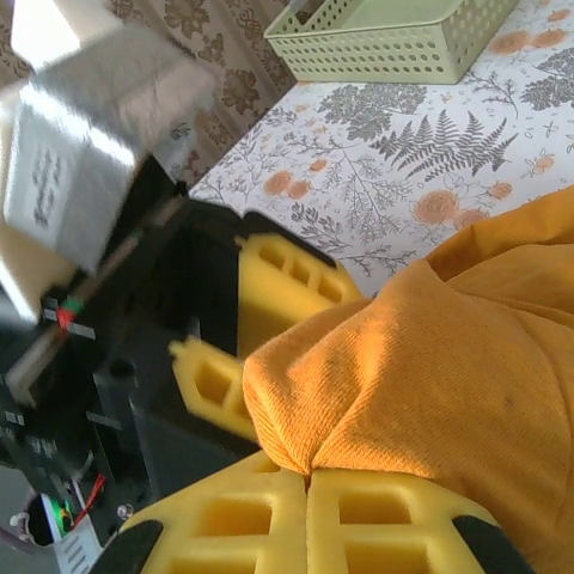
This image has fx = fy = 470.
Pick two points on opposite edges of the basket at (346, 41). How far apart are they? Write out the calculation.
Real span ~ 28.7 cm
Edges: (269, 41), (488, 41)
Apparent span = 488 - 269 = 219 px
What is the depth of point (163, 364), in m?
0.119
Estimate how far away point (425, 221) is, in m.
0.433
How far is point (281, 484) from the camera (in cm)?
7.3
